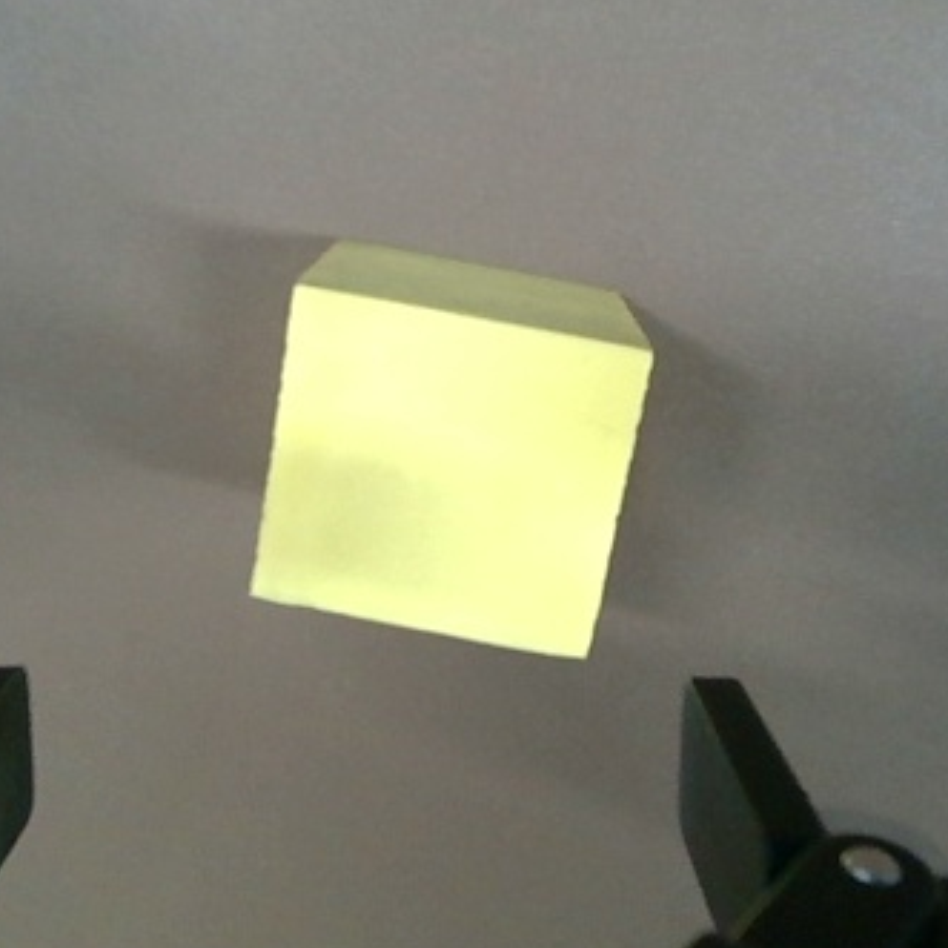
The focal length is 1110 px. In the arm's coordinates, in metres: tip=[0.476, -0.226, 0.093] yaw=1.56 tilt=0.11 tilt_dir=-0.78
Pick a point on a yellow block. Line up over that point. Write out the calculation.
Yellow block: pixel (453, 485)
Spot straight below the gripper: (386, 614)
Gap right in the image ~ 0.013 m
Gap up in the image ~ 0.024 m
Image right, in the arm's axes = (cos(yaw), sin(yaw)) = (cos(1.56), sin(1.56)) = (0.011, 1.000)
Image up, in the arm's axes = (-sin(yaw), cos(yaw)) = (-1.000, 0.011)
Move = gap right * image right + gap up * image up = 0.013 * (0.011, 1.000) + 0.024 * (-1.000, 0.011) = (-0.024, 0.013) m
Goal = tip + move = (0.476, -0.226) + (-0.024, 0.013) = (0.452, -0.213) m
Length of the move = sqrt((-0.024)**2 + 0.013**2) = 0.027 m
Lined up already (within 0.02 m)? 0.027 >= 0.02, so no
